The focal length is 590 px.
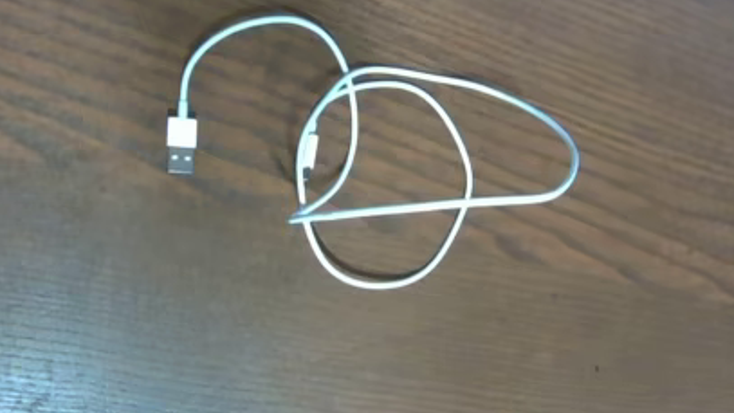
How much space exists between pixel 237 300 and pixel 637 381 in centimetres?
26.5

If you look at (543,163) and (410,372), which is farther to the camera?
(543,163)

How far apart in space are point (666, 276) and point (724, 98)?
0.127 metres

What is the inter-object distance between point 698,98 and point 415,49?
0.206 metres

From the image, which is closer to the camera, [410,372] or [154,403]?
[154,403]

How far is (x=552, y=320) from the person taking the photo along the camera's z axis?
0.359 metres

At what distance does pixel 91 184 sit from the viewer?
10.29 inches

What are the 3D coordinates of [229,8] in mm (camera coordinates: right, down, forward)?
(-68, -97, 288)

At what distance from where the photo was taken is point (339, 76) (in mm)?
310

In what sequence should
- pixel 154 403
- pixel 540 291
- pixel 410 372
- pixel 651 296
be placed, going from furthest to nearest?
pixel 651 296, pixel 540 291, pixel 410 372, pixel 154 403

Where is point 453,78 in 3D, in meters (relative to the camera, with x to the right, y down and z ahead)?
(0.047, -0.070, 0.335)

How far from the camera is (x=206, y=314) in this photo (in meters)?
0.280

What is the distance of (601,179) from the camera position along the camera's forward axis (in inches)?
14.74

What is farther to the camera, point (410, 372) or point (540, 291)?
point (540, 291)

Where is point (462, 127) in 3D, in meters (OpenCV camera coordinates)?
(0.052, -0.044, 0.337)

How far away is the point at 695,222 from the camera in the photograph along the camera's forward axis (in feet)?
1.325

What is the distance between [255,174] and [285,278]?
0.181 ft

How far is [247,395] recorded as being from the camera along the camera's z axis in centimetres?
28.7

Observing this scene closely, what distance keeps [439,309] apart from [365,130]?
107 mm

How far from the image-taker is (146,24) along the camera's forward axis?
0.273 meters

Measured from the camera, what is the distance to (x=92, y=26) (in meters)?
0.264

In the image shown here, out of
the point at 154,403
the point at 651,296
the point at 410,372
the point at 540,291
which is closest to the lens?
the point at 154,403

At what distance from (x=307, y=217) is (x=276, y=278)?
0.115 feet
